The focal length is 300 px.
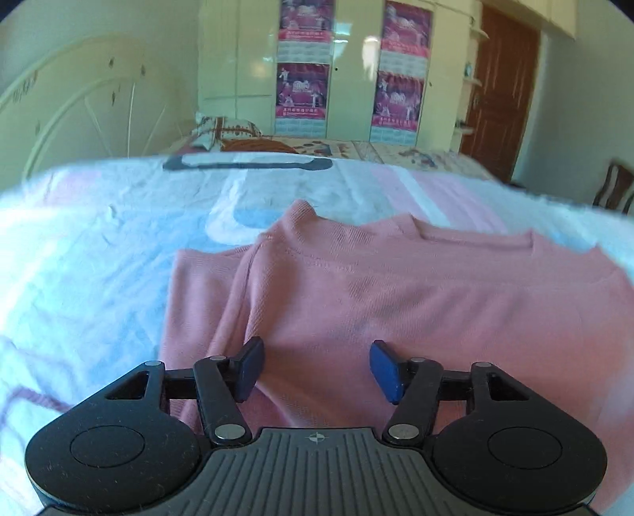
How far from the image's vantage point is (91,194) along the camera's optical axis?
11.59 inches

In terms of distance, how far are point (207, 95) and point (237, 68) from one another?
307 millimetres

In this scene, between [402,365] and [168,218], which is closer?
[402,365]

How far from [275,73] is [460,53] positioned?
1.484 metres

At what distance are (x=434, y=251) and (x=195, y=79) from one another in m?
2.225

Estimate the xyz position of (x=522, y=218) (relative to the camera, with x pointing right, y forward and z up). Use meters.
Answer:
(0.286, 0.340, 0.081)

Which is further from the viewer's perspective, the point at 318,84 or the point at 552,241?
the point at 318,84

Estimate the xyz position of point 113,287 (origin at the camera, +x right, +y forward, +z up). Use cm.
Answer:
(-15.3, 18.5, -0.8)

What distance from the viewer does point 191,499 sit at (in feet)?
0.126

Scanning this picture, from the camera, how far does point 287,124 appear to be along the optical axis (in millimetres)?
2044

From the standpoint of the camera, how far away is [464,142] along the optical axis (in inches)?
102.29

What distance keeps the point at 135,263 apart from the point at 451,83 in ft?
8.413

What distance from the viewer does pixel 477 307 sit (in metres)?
0.185

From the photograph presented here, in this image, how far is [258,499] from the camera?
0.041 meters

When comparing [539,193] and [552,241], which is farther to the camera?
[539,193]

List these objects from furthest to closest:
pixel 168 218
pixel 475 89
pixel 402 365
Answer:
pixel 475 89 > pixel 168 218 > pixel 402 365

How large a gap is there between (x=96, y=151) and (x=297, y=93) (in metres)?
1.570

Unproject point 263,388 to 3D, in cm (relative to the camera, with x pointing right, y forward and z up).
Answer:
(-2.7, 13.6, -5.5)

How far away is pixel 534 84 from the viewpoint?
2.096m

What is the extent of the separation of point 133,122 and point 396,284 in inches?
54.28

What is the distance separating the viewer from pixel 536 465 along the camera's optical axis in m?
0.040

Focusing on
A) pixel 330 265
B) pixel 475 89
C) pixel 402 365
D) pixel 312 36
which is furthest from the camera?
pixel 475 89

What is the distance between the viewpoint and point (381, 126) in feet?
6.870
